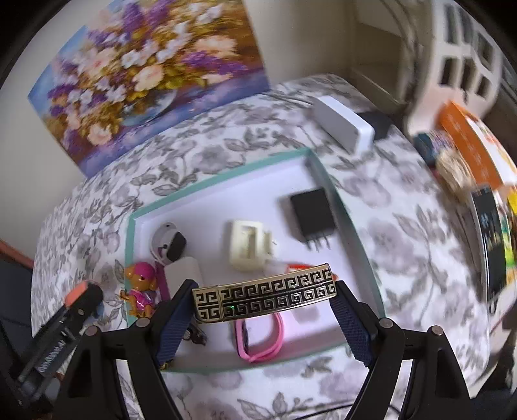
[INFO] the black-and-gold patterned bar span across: 2 cm
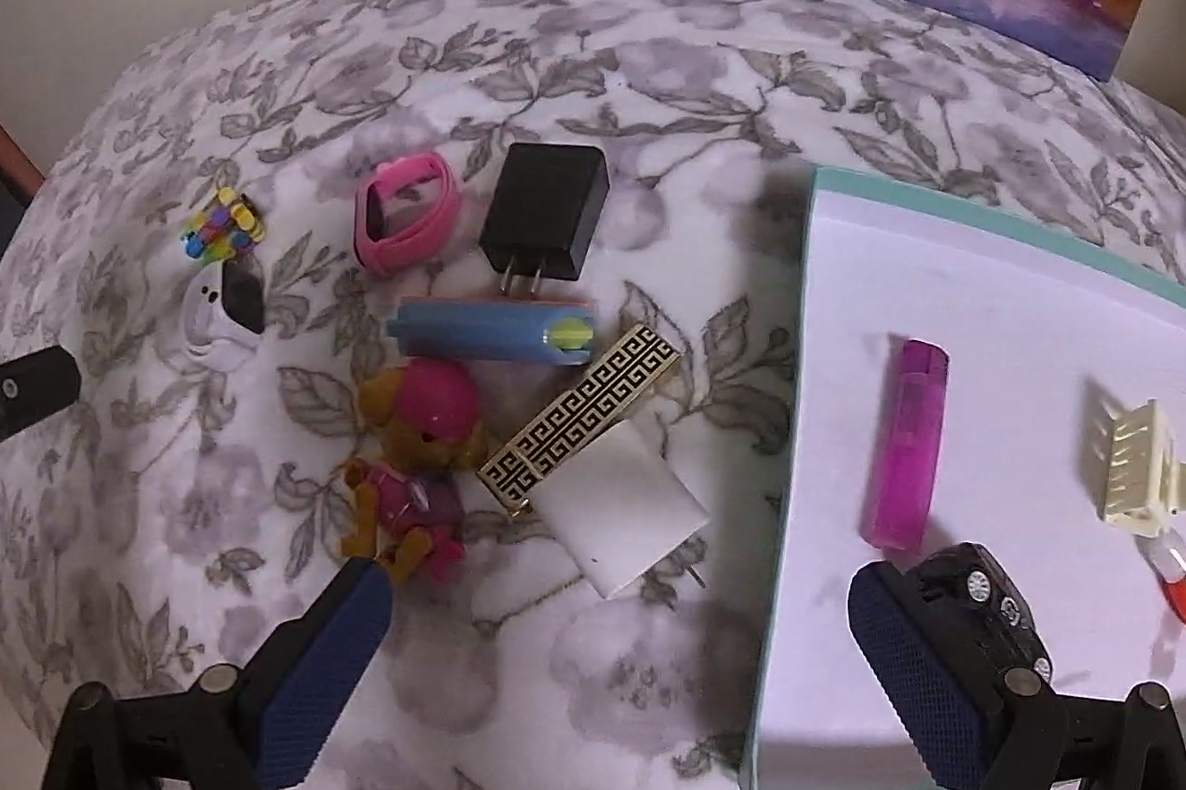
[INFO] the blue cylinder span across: 2 cm
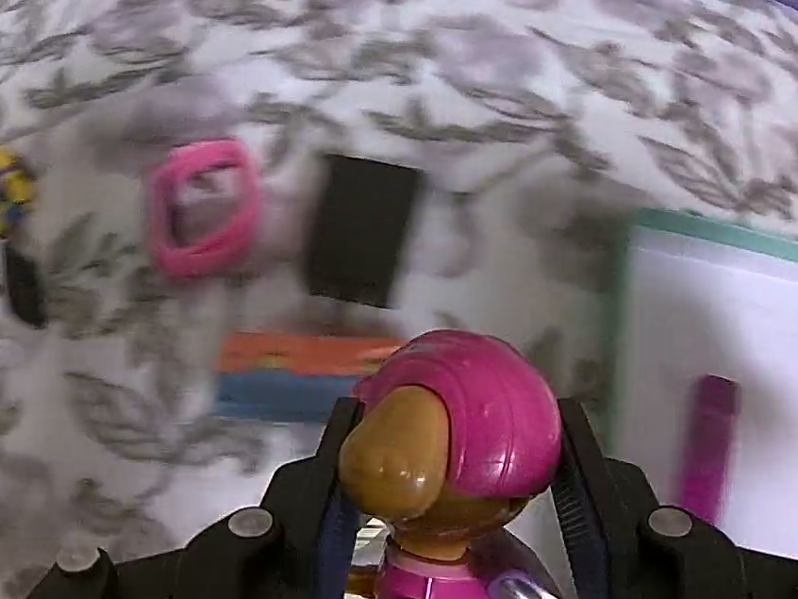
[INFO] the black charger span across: 4 cm
